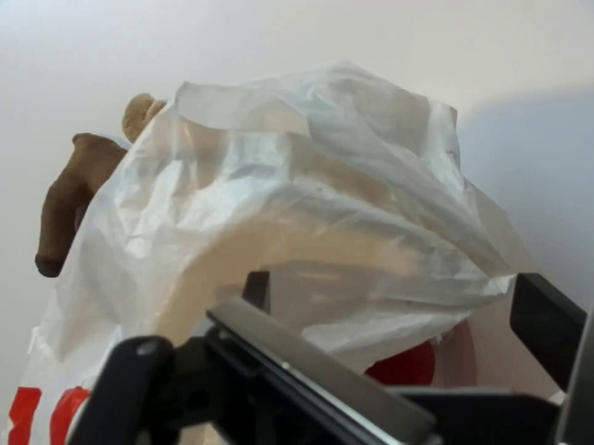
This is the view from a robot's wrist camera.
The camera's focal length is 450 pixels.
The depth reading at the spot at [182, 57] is 38.1 cm.
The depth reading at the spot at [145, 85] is 39.8 cm.
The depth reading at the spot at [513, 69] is 30.0 cm.
